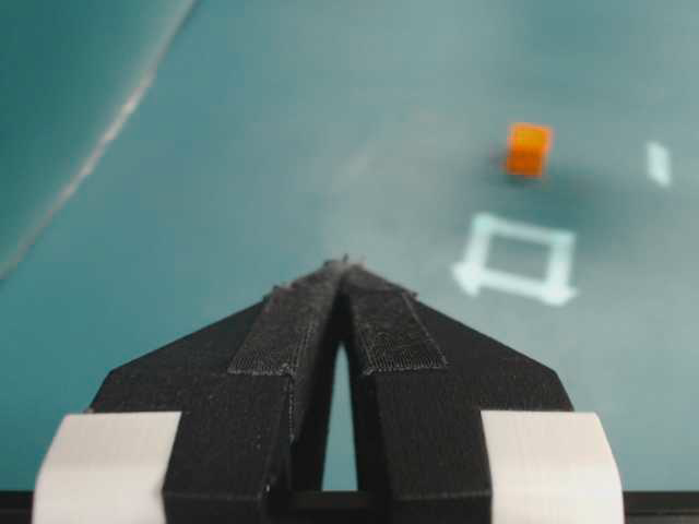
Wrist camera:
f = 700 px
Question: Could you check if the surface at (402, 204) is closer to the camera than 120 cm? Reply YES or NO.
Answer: YES.

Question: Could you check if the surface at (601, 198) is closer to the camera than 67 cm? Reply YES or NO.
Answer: YES.

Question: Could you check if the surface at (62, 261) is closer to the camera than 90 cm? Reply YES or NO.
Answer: YES.

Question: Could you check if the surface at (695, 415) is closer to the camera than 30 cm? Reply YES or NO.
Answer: NO.

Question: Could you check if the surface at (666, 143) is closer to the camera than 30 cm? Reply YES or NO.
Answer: NO.

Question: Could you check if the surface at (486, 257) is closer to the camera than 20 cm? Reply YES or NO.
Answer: NO.

